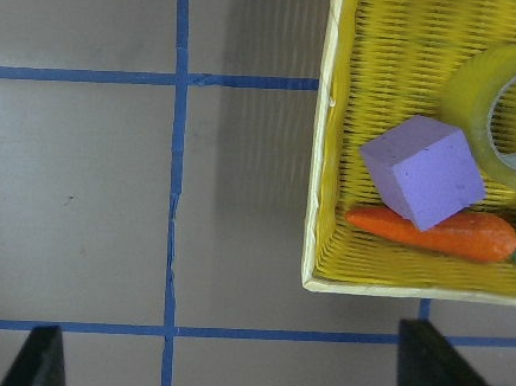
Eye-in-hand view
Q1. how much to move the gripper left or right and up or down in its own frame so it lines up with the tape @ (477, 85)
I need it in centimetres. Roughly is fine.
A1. right by 21; up by 7

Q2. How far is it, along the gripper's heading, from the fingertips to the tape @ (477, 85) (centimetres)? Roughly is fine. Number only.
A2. 28

